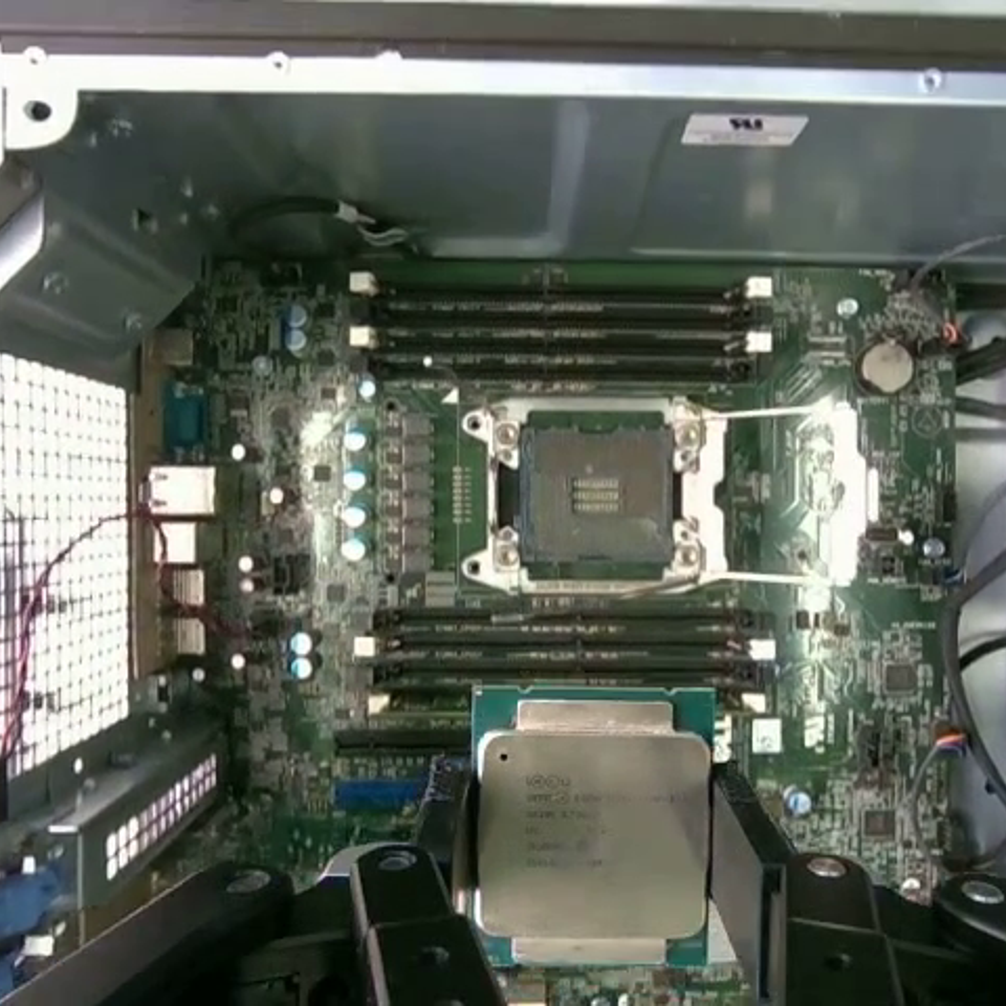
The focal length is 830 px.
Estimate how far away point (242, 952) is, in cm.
9.3
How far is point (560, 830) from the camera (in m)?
0.150
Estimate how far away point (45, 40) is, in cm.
17.0
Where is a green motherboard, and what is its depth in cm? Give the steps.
Pixel: (501, 472)
Edge pixels: (199, 565), (949, 583)
Span in the image = sqrt((949 - 199)^2 + (583 - 565)^2) = 750 px
Physical span ≈ 28.5 cm
Distance = focal length * physical span / span in the image = 830 * 28.5 / 750 = 31.5 cm
